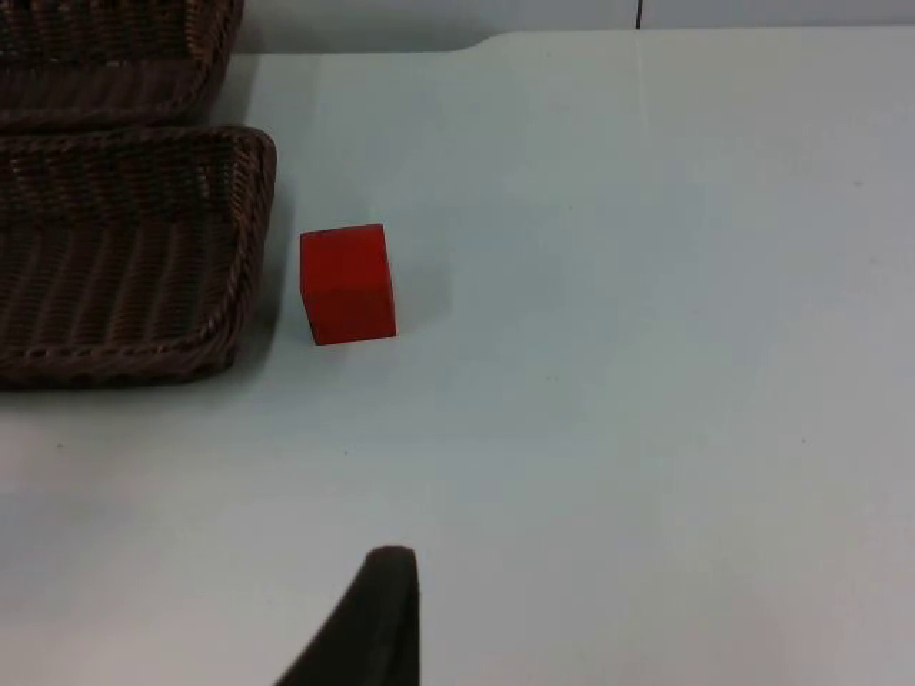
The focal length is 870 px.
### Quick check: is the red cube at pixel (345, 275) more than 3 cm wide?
Yep

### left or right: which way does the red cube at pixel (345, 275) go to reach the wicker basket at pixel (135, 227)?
Left

